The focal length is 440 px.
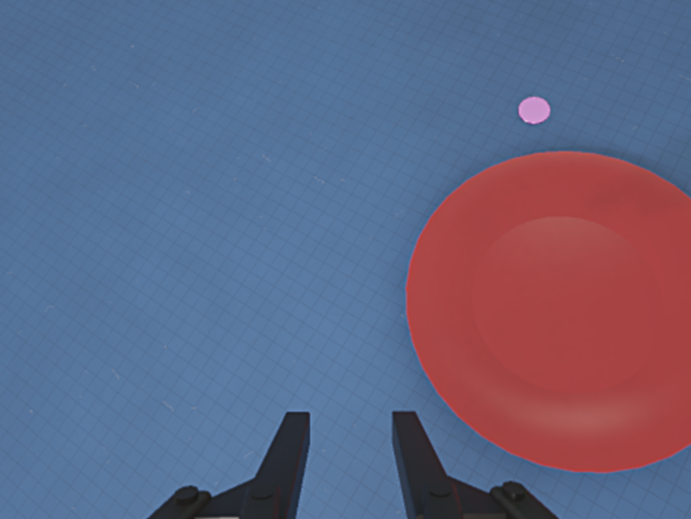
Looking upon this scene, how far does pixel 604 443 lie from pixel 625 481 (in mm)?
30

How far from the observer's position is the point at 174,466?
12.08 inches

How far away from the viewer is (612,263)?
11.75 inches

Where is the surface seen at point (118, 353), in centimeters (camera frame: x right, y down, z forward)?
(-17.5, 7.4, 34.0)

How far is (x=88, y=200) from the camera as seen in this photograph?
388mm

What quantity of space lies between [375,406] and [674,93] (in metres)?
0.326

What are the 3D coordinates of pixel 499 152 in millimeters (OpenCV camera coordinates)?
(120, -82, 342)

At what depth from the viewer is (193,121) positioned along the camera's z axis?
1.301 feet

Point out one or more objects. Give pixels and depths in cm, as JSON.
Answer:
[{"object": "plate", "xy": [579, 312], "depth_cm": 29.2}, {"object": "coin", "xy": [534, 111], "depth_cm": 34.6}]

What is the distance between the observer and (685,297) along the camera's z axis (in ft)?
0.919

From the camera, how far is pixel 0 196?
404 mm

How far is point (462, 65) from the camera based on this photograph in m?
0.371

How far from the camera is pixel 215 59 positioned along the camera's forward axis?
16.29 inches

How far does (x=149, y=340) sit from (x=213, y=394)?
2.73 inches
